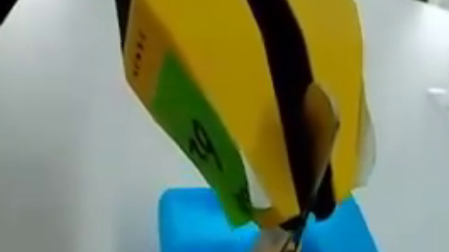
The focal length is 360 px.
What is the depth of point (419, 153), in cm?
36.6
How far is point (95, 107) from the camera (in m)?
0.284
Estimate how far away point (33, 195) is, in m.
0.203
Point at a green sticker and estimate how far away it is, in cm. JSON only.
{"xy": [183, 112], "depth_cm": 6.4}
